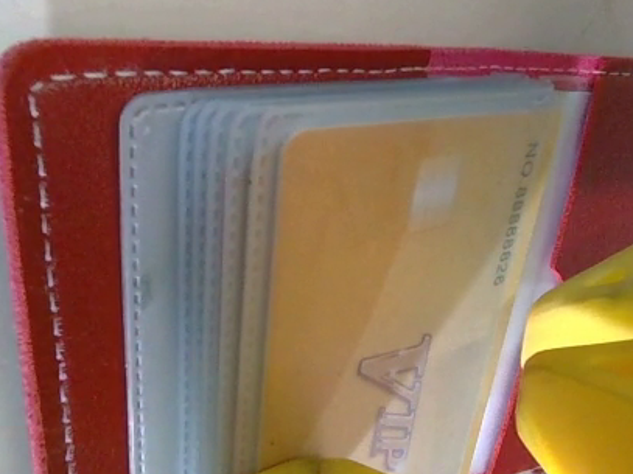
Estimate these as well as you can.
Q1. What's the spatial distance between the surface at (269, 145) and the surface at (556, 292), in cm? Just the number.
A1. 6.4

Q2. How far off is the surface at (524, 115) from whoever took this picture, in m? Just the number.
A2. 0.091

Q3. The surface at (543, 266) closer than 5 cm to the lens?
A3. no

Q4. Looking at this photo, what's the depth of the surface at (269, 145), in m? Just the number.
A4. 0.066

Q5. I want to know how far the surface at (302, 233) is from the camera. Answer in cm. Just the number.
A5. 7.2

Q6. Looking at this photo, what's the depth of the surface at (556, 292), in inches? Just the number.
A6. 4.1

